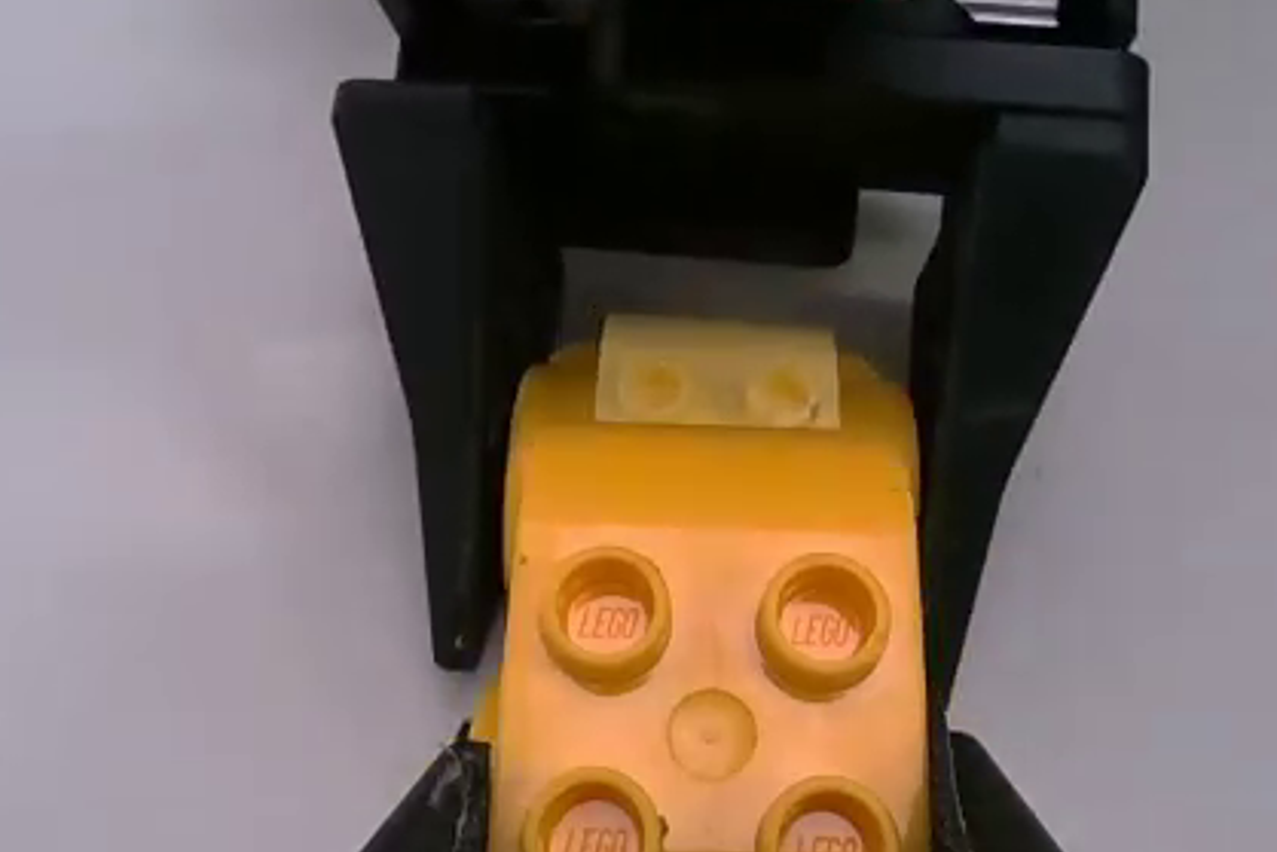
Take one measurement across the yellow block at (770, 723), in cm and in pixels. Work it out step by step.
Actual size ~ 3.3 cm
Opposite edges: (496, 723), (924, 723)
Size in the image = 924 - 496 = 428 px
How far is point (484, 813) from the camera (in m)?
0.090
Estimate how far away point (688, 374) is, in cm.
12.3
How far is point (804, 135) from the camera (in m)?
0.154
